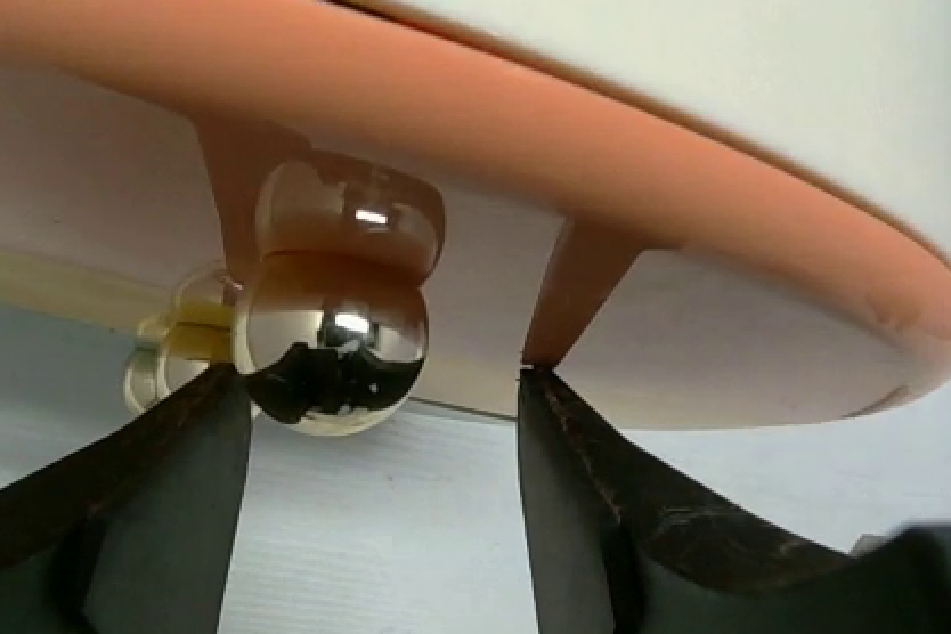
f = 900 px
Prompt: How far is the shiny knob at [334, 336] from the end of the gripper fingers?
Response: 4.7 centimetres

